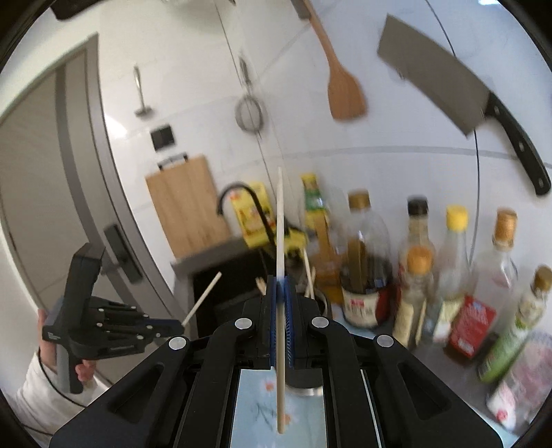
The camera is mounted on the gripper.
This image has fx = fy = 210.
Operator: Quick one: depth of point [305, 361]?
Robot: ~67 mm
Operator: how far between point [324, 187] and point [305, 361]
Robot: ~509 mm
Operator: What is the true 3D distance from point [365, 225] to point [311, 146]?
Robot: ~296 mm
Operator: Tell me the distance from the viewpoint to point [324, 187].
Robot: ~538 mm
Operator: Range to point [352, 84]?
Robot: ~290 mm
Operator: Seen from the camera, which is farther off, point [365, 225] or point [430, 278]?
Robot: point [365, 225]
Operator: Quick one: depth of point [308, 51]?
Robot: ~337 mm
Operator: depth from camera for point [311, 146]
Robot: ~512 mm
